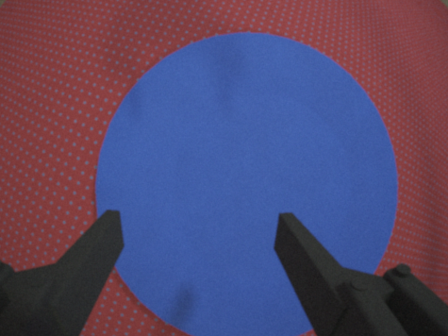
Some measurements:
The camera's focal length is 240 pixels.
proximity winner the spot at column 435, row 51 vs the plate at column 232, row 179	the plate at column 232, row 179
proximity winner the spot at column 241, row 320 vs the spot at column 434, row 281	the spot at column 241, row 320
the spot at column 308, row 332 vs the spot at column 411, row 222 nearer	the spot at column 308, row 332
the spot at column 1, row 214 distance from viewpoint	5.6 inches
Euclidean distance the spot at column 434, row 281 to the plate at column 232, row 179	12.6 inches
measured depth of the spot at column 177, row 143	6.7 inches
